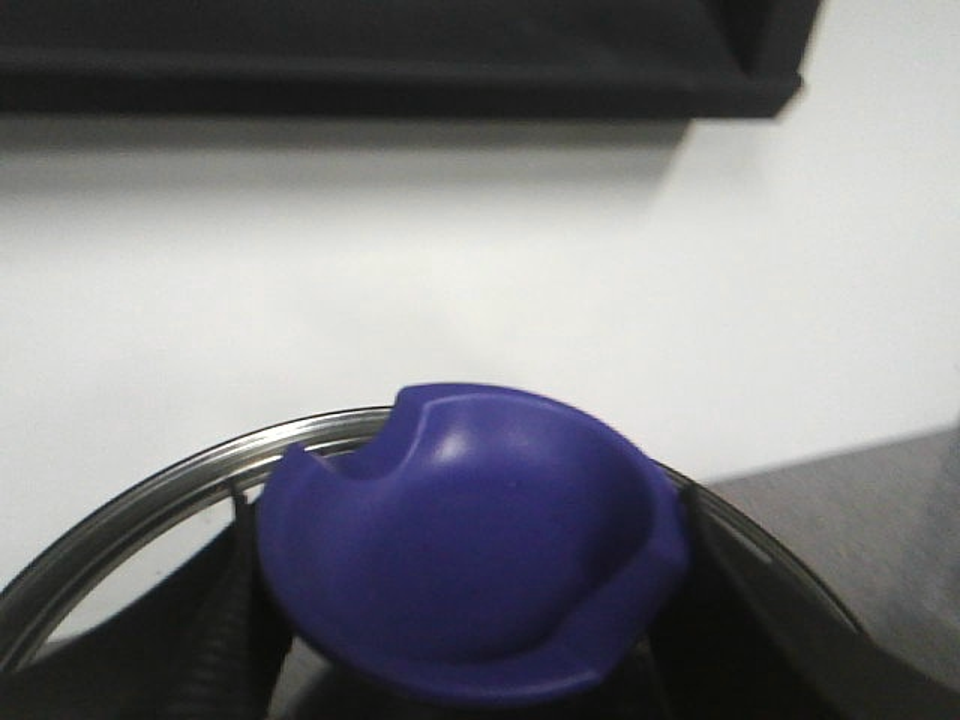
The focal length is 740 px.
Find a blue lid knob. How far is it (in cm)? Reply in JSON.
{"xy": [482, 558], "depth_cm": 11.0}
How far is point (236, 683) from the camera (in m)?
0.084
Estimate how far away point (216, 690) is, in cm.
7.8
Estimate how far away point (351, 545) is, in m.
0.105
